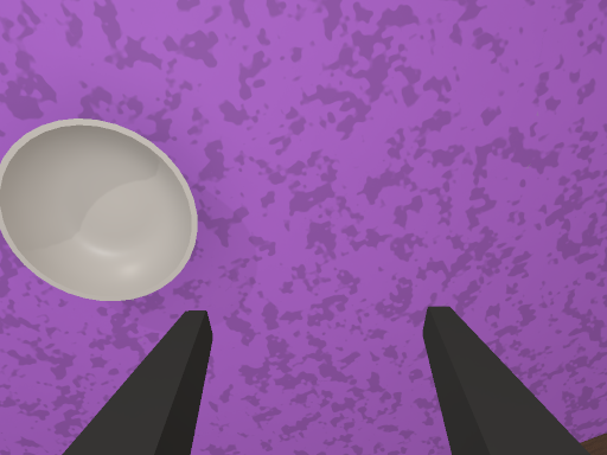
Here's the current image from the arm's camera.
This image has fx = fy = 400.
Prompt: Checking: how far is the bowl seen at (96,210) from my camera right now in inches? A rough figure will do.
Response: 9 inches

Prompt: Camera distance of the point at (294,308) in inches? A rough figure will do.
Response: 10 inches

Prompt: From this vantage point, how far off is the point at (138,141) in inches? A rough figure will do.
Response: 8 inches

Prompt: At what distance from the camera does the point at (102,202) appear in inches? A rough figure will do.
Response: 9 inches

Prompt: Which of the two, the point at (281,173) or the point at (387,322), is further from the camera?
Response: the point at (387,322)

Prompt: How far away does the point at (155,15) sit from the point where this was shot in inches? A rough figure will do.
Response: 8 inches

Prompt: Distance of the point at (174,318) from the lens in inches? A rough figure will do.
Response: 10 inches

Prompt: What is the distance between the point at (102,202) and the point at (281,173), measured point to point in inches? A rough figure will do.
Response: 4 inches

